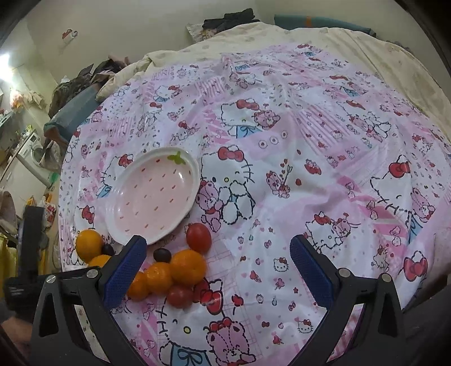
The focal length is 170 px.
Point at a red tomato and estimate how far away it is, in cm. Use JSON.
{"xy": [198, 234], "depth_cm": 20.7}
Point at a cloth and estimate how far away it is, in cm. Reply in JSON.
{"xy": [340, 163], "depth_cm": 21.7}
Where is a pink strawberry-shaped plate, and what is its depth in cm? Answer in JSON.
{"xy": [154, 193], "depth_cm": 29.9}
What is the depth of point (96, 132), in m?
0.45
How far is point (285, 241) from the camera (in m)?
0.18
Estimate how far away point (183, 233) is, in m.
0.23
